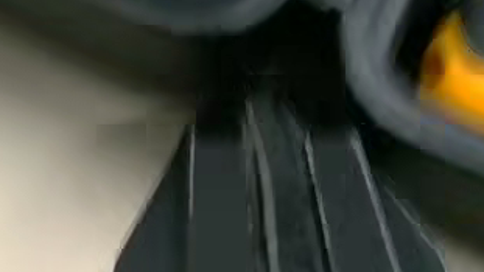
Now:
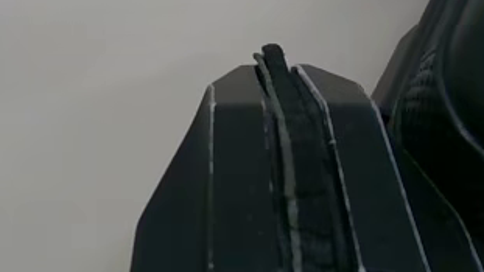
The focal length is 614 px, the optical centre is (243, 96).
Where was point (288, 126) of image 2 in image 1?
on the gripper
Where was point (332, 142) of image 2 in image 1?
on the gripper
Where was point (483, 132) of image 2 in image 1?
moved
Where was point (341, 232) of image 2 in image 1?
on the gripper
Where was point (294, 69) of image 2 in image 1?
on the gripper
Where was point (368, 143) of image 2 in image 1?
on the gripper
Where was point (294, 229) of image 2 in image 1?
on the gripper
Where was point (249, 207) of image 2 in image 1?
on the gripper
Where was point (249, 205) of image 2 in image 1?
on the gripper
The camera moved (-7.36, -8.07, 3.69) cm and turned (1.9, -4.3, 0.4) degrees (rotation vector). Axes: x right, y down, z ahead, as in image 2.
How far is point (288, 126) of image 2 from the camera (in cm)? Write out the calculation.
In image 1: it moves with the camera, so can't triangulate
Depth ≈ 6.8 cm
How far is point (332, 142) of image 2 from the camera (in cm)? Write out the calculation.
In image 1: it moves with the camera, so can't triangulate
Depth ≈ 6.6 cm
